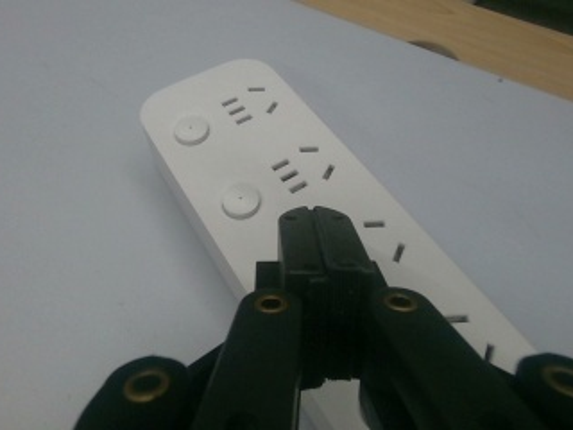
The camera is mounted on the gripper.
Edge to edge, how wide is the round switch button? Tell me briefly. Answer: Somewhere near 0.6 in.
